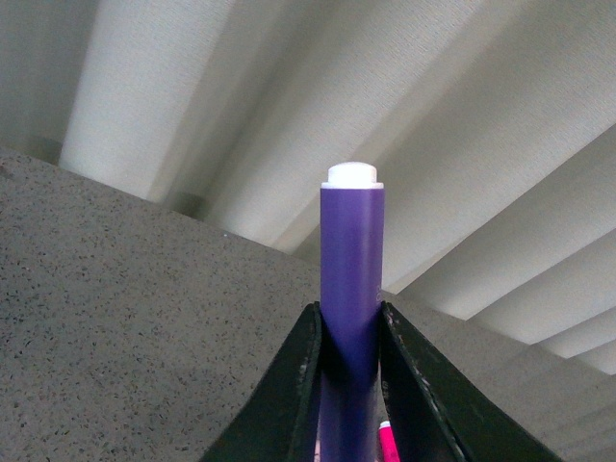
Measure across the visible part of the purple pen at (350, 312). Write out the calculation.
Physical span: about 1.3 cm
Edge pixels: (322, 312), (378, 312)
Span in pixels = 378 - 322 = 56 px
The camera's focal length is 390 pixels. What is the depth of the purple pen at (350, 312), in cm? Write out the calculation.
Depth = focal length * physical span / span in pixels = 390 * 1.3 / 56 = 9.1 cm
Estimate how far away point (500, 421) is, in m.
0.06
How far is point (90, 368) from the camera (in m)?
0.23
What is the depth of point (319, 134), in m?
0.31
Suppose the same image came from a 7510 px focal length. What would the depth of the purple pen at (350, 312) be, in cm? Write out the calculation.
Depth = focal length * physical span / span in pixels = 7510 * 1.3 / 56 = 174.3 cm
